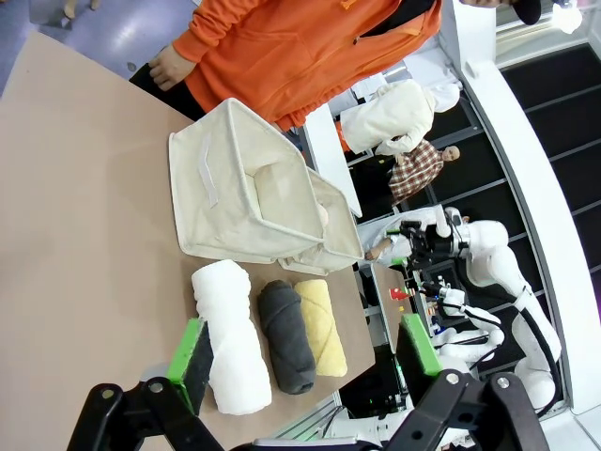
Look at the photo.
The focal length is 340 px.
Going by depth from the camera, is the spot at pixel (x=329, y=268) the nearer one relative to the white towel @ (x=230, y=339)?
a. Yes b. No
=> b
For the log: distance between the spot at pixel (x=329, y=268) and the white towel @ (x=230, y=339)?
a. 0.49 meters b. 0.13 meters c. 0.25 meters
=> a
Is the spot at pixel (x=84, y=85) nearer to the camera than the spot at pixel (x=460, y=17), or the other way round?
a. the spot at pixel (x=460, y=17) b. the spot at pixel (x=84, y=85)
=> b
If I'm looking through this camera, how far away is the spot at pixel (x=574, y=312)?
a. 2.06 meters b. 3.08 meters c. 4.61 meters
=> b
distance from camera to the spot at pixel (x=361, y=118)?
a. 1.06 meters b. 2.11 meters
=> b
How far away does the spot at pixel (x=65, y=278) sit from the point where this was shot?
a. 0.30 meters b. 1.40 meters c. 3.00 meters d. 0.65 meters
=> a
